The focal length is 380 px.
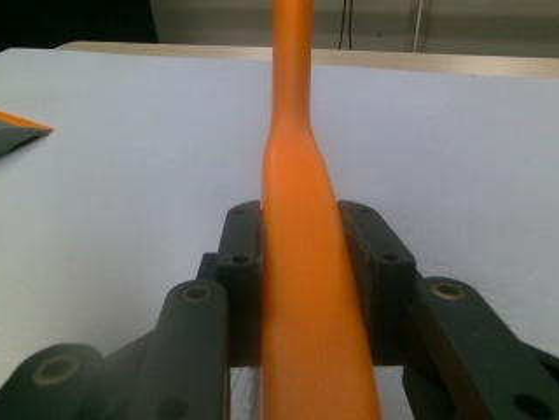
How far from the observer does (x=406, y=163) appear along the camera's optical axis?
23.5 centimetres

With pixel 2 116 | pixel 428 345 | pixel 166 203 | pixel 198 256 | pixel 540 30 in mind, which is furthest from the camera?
pixel 540 30

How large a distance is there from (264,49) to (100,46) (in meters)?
0.268

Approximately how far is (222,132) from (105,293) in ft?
0.495

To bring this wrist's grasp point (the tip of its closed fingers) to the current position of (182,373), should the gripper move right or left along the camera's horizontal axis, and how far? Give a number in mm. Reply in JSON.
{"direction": "left", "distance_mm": 18}

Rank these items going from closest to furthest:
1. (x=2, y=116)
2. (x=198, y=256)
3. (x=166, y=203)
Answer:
(x=198, y=256) → (x=166, y=203) → (x=2, y=116)

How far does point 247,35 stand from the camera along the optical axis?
4.678 feet

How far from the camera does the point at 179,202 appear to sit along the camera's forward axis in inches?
8.84

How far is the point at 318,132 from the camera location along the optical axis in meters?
0.272

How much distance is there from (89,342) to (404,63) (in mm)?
385

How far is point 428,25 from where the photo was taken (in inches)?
49.78

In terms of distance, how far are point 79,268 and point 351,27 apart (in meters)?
1.351

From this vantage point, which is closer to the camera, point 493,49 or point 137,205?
point 137,205

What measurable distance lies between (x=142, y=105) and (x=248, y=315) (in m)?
0.303

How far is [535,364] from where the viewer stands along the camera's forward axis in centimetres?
5.3

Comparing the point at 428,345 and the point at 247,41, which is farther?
the point at 247,41

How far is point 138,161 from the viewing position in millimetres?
263

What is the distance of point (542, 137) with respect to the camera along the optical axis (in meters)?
0.244

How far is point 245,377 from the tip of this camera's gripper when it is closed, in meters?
0.054

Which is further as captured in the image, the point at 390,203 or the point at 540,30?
the point at 540,30

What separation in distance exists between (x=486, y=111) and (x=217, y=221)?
0.209 m

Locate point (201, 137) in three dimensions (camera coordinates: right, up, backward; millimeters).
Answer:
(-58, 54, -281)

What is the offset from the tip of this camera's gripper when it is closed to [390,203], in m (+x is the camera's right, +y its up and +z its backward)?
(0.055, 0.010, -0.095)

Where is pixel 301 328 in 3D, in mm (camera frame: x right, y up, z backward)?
(4, -23, -75)

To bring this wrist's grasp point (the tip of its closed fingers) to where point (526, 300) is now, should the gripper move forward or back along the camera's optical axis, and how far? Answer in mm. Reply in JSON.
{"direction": "forward", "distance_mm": 44}

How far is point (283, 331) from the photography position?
0.246ft

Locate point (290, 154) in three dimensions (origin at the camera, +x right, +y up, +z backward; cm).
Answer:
(0.4, 2.0, -13.9)
